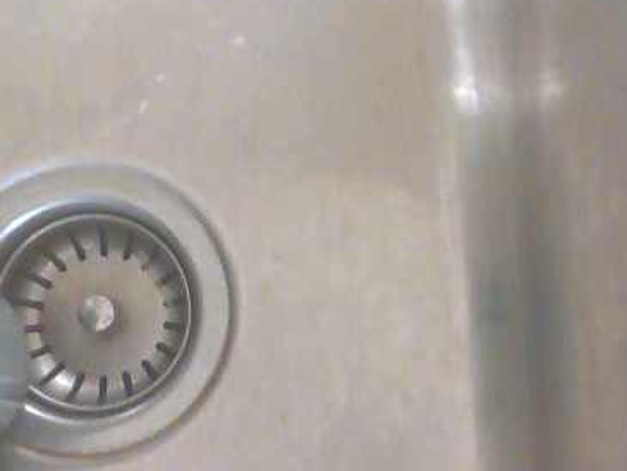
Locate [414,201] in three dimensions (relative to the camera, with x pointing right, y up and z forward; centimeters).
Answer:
(2.7, 0.9, 27.7)

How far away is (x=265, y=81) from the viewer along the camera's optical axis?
0.280 metres

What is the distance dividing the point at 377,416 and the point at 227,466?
0.132ft

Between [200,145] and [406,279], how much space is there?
0.213 feet

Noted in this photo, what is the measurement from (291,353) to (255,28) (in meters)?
0.087

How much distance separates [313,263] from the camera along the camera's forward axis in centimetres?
27.3

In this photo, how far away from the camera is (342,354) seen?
0.270 meters

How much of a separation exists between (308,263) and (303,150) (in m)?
0.030

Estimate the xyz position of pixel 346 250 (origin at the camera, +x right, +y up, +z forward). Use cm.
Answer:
(0.9, -0.4, 27.4)

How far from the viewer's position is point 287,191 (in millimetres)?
276

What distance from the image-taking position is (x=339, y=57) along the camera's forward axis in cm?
28.1

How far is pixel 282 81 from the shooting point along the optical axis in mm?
280

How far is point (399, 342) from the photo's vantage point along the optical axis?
0.272 m

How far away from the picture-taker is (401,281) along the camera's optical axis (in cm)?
27.4

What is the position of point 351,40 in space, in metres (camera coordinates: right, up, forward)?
(0.010, 0.052, 0.282)

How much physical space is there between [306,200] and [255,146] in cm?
2.0

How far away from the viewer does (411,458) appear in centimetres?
26.7

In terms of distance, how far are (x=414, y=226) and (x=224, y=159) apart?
0.176 feet
